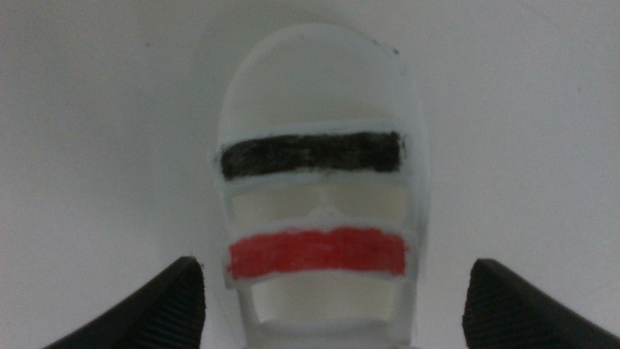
> How do I reposition the tool tip sideways and up or down so it's aimed at the shoe at [315, 194]?
left: 0.2 in; up: 1.0 in
> Report the distance the shoe at [315, 194] lies ahead of the fingertips along the gripper's heading.
0.3 in
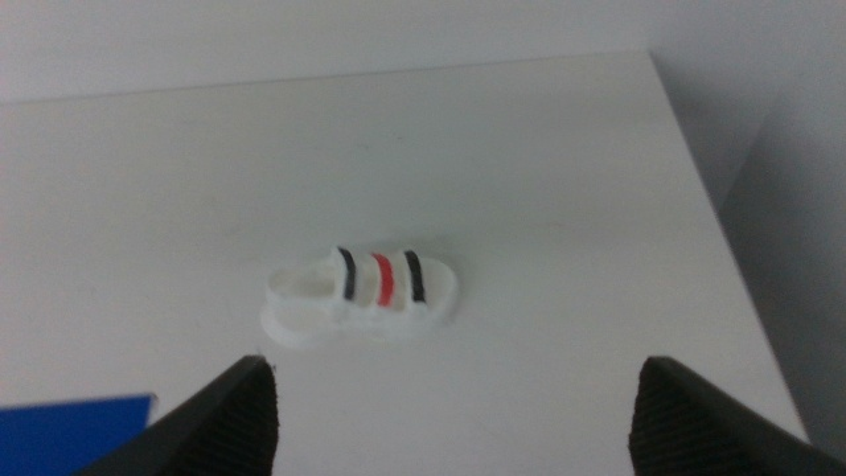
> Report the distance the shoe lies ahead of the fingertips along the gripper's heading.
10.3 in
